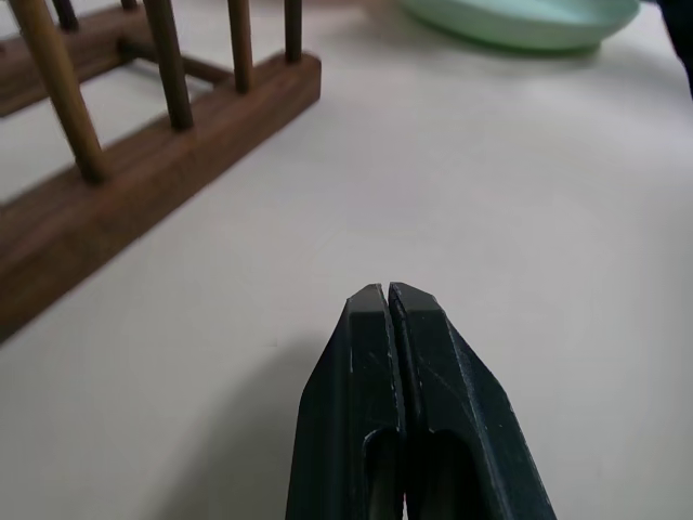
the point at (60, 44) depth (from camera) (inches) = 4.0
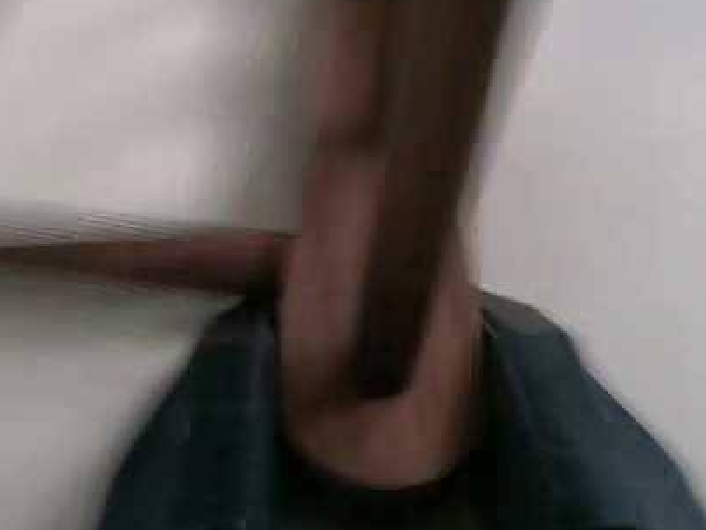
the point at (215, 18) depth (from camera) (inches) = 5.2
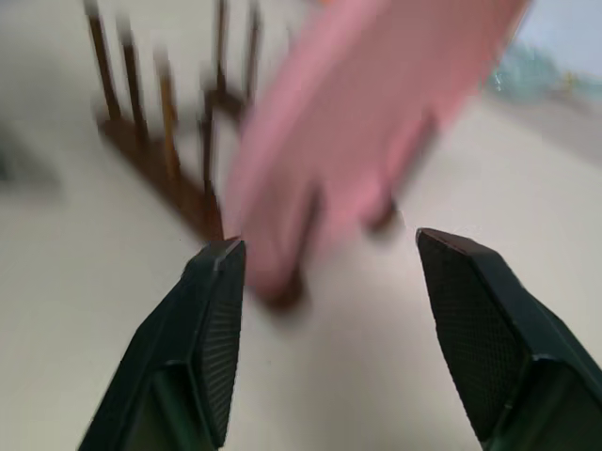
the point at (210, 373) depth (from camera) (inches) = 2.6
